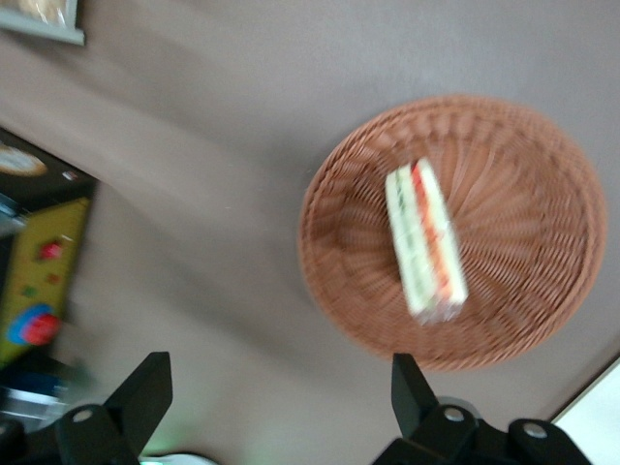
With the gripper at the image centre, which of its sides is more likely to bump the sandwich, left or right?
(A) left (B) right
B
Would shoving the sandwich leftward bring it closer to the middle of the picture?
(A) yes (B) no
A
